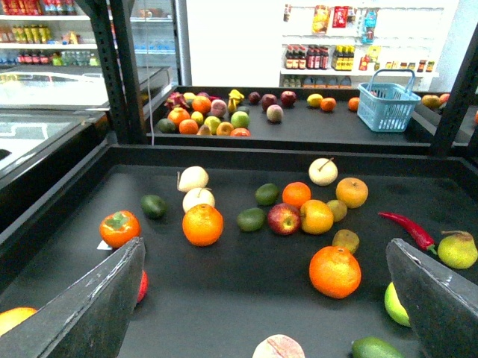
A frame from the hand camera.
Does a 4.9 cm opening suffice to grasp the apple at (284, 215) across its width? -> Nope
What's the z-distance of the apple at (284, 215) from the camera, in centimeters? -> 73.9
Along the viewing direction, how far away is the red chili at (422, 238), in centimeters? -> 71.8
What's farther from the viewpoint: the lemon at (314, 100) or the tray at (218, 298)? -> lemon
